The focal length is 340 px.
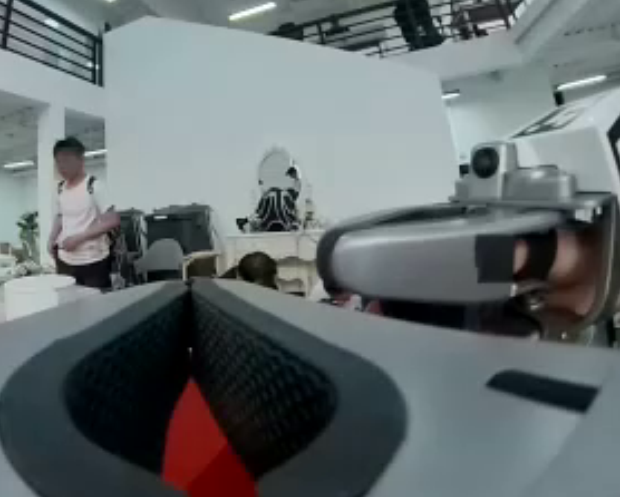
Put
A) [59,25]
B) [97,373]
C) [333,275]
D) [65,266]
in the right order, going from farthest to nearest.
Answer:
[59,25], [65,266], [333,275], [97,373]

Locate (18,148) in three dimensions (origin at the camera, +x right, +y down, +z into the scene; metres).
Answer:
(-4.024, -1.154, 3.420)

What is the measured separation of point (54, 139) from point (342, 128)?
115.62 inches

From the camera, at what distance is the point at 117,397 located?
0.272ft

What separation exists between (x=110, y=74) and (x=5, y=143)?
194.3cm

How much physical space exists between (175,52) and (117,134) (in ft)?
3.86

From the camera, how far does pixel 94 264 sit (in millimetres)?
1802

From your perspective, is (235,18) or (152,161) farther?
(235,18)

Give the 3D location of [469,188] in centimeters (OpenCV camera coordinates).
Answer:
(10.2, -3.2, 21.9)

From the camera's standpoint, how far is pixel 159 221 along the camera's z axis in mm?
2802

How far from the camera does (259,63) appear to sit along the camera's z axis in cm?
301.8

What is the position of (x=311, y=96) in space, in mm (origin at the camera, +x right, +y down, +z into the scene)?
(71, -1412, 3058)

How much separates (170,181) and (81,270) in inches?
65.75

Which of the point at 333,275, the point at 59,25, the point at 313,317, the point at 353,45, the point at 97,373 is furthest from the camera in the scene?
the point at 353,45

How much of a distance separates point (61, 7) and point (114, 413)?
4.90 metres

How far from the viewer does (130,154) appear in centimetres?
318.1

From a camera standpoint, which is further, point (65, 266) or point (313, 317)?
point (65, 266)

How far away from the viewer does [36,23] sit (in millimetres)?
2146

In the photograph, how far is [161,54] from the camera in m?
3.02

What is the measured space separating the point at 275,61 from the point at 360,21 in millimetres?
2187

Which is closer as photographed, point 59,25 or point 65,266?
point 65,266

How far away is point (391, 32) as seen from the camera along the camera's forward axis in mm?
4280

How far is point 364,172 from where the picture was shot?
123.54 inches
